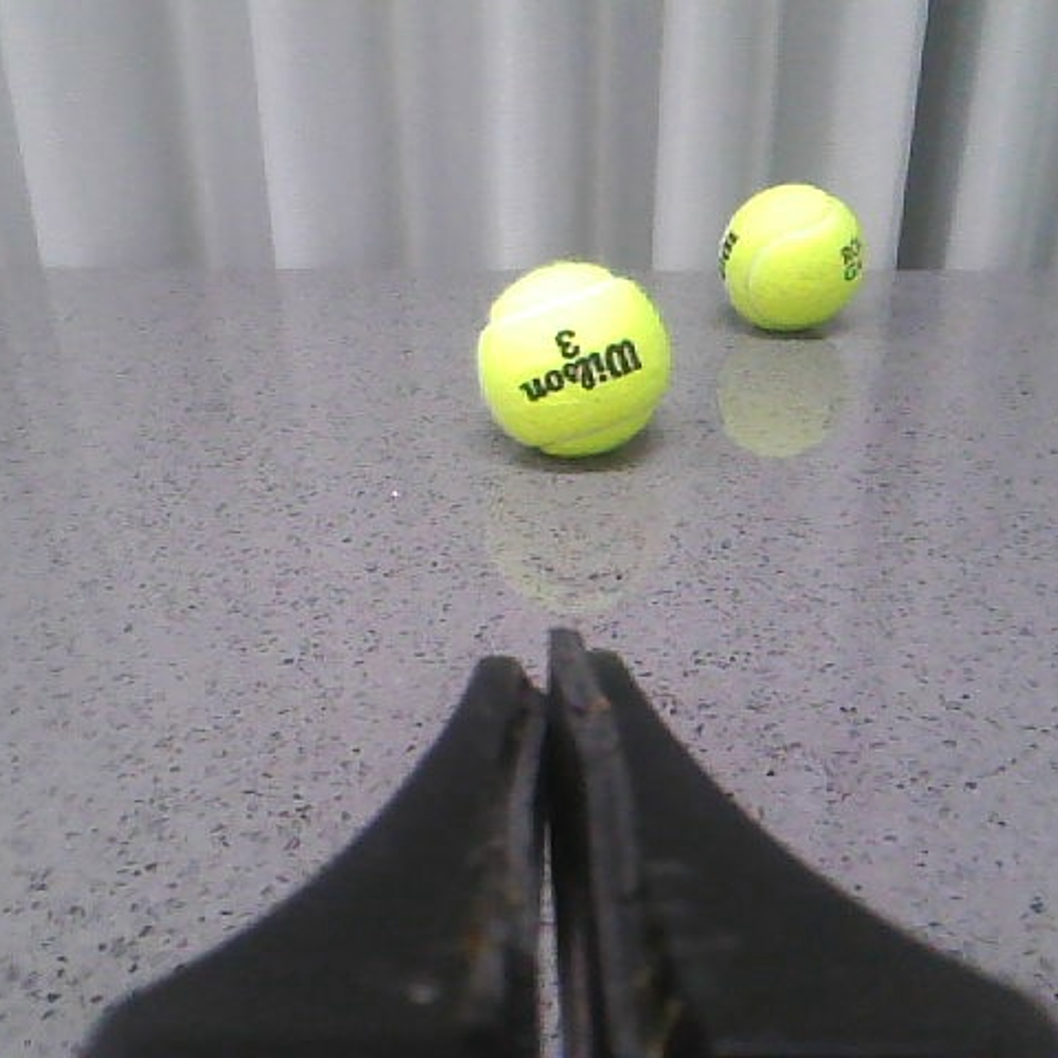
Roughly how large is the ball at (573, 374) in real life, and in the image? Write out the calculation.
Physical size ≈ 6.6 cm
Edges: (573, 263), (573, 455)
Size in the image = 455 - 263 = 192 px
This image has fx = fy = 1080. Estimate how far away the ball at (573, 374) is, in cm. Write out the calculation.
Distance from the camera = focal length · physical size / size in the image = 1080 · 6.6 / 192 = 37.1 cm
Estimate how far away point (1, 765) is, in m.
0.241
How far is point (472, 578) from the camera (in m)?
0.312
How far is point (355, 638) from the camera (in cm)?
28.4
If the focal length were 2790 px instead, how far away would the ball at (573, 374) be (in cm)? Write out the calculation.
Distance from the camera = focal length · physical size / size in the image = 2790 · 6.6 / 192 = 95.9 cm
